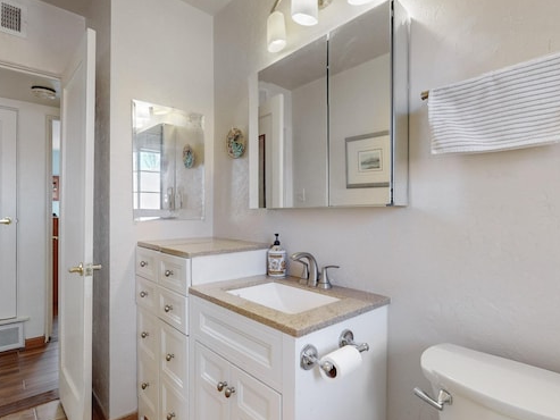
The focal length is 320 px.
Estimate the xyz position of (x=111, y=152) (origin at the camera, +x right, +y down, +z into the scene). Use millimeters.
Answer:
(-917, -312, 1737)

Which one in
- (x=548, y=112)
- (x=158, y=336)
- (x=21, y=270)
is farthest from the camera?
(x=21, y=270)

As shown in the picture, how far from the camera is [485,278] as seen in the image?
37.6 inches

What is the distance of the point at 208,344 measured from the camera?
121 cm

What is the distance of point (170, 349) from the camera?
4.75ft

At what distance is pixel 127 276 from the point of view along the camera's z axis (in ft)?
5.77

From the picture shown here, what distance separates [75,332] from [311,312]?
1364 mm

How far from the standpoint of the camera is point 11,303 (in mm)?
2624

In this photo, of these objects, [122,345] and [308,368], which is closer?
[308,368]

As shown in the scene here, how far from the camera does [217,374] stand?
1153 mm

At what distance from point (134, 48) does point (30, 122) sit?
5.05 ft

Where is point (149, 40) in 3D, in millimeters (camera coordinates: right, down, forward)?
(-765, -994, 1870)

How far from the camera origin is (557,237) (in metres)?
0.84

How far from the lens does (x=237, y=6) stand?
1946 mm

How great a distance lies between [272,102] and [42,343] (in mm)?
2875

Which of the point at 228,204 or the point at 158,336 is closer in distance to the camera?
the point at 158,336

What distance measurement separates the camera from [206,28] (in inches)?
84.1

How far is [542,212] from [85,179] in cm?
173

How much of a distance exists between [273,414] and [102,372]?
1.34 metres

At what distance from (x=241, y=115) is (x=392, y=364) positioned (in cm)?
151

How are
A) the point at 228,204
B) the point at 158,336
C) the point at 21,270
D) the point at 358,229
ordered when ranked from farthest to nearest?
the point at 21,270, the point at 228,204, the point at 158,336, the point at 358,229

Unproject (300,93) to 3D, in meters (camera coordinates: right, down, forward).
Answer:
(0.10, -0.55, 1.49)

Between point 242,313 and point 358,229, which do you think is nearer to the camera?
point 242,313
